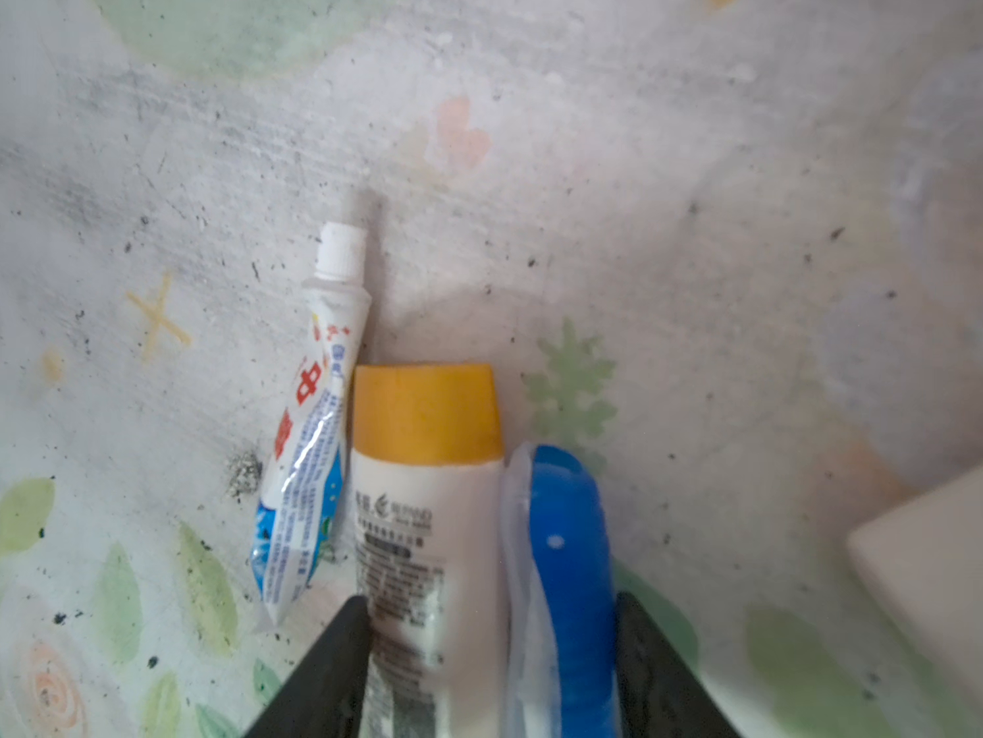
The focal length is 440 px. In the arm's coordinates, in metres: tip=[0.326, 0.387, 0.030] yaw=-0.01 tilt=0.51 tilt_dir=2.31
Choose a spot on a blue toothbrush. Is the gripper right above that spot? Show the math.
Blue toothbrush: pixel (567, 529)
Going straight down, the gripper lands at: (491, 613)
Gap right in the picture ≈ 0.017 m
Gap up in the picture ≈ 0.021 m
Picture right, in the arm's axes = (cos(yaw), sin(yaw)) = (cos(-0.01), sin(-0.01)) = (1.000, -0.010)
Picture up, in the arm's axes = (-sin(yaw), cos(yaw)) = (0.010, 1.000)
Move = gap right × picture right + gap up × picture up = 0.017 × (1.000, -0.010) + 0.021 × (0.010, 1.000) = (0.017, 0.021) m
New position = tip + move = (0.326, 0.387) + (0.017, 0.021) = (0.343, 0.408) m
Length of the move = √(0.017² + 0.021²) = 0.027 m
Lined up (within 0.02 m)? 0.027 ≥ 0.02, so no
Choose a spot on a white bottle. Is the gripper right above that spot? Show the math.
White bottle: pixel (422, 495)
Going straight down, the gripper lands at: (491, 613)
Gap right in the picture ≈ -0.010 m
Gap up in the picture ≈ 0.027 m
Picture right, in the arm's axes = (cos(yaw), sin(yaw)) = (cos(-0.01), sin(-0.01)) = (1.000, -0.010)
Picture up, in the arm's axes = (-sin(yaw), cos(yaw)) = (0.010, 1.000)
Move = gap right × picture right + gap up × picture up = -0.010 × (1.000, -0.010) + 0.027 × (0.010, 1.000) = (-0.010, 0.027) m
New position = tip + move = (0.326, 0.387) + (-0.010, 0.027) = (0.316, 0.414) m
Length of the move = √((-0.010)² + 0.027²) = 0.029 m
Lined up (within 0.02 m)? 0.029 ≥ 0.02, so no
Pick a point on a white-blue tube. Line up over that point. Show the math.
White-blue tube: pixel (313, 440)
Going straight down, the gripper lands at: (491, 613)
Gap right in the picture ≈ -0.050 m
Gap up in the picture ≈ 0.028 m
Picture right, in the arm's axes = (cos(yaw), sin(yaw)) = (cos(-0.01), sin(-0.01)) = (1.000, -0.010)
Picture up, in the arm's axes = (-sin(yaw), cos(yaw)) = (0.010, 1.000)
Move = gap right × picture right + gap up × picture up = -0.050 × (1.000, -0.010) + 0.028 × (0.010, 1.000) = (-0.050, 0.029) m
New position = tip + move = (0.326, 0.387) + (-0.050, 0.029) = (0.276, 0.416) m
Length of the move = √((-0.050)² + 0.029²) = 0.058 m
Lined up already (within 0.02 m)? 0.058 ≥ 0.02, so no
